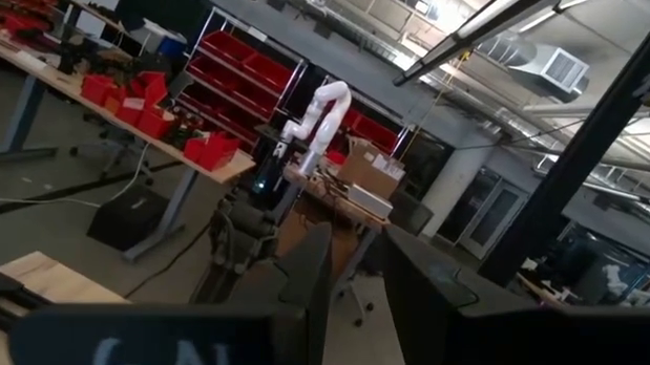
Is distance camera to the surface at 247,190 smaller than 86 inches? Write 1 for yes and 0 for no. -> 0
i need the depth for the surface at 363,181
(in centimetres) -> About 246 centimetres.
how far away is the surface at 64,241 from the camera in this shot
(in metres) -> About 2.00 metres.
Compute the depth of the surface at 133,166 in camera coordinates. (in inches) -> About 127 inches.
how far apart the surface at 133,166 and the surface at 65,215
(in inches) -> About 43 inches.
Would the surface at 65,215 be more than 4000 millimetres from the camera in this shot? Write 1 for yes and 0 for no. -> 0
